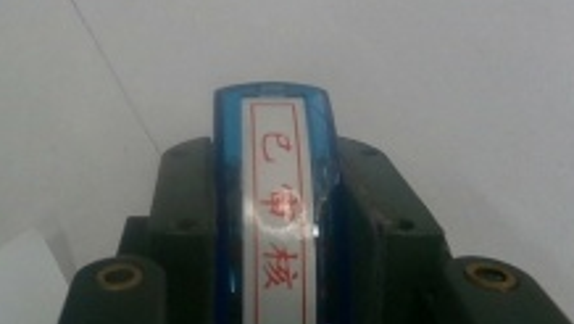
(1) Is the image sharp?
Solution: No, the image is rather soft and grainy, with dull lighting.
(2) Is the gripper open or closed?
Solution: It appears closed around a blue item with a white and red label, which sits between its dark jaws.
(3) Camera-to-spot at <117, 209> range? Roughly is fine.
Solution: 6 inches
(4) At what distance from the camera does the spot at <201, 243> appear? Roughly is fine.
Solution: 3 inches
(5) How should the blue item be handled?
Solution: Hold it firmly but gently by its sides, so the plastic doesn't crack or slip.
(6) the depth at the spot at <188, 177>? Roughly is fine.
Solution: 4 inches
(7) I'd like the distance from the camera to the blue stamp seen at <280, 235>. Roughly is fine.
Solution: 3 inches
